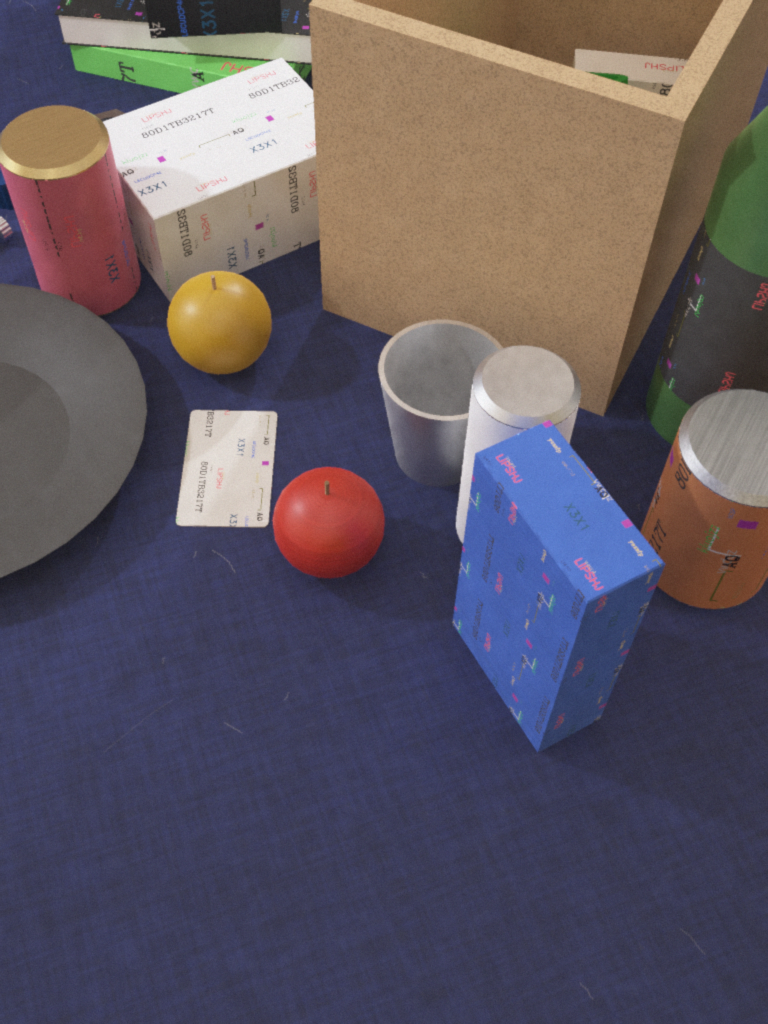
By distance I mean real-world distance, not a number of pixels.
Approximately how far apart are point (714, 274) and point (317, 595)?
0.901 ft

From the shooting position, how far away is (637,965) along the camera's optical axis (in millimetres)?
529

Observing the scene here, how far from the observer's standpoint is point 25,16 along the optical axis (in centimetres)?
93.9

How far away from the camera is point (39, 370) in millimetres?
720

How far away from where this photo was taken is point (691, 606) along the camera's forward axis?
2.087 feet

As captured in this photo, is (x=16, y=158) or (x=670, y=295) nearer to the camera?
(x=16, y=158)

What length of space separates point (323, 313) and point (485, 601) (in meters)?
0.278

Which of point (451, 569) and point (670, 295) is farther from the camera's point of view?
point (670, 295)

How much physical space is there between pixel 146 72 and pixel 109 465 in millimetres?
381

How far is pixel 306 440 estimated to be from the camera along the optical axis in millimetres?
698

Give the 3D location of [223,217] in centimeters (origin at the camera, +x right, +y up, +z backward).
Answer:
(-10.4, 19.0, -73.0)

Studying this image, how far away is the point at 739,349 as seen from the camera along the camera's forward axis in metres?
0.615

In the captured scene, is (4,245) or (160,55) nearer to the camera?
(4,245)

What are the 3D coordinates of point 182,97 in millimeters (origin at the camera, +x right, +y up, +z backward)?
(-136, 280, -766)

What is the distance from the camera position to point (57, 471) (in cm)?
67.7

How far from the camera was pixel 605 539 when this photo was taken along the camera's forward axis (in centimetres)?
47.1

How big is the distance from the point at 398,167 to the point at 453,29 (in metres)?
0.168

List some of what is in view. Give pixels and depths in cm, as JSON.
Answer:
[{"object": "can", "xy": [714, 503], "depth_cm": 55.6}, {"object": "cup", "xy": [434, 387], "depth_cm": 68.4}]
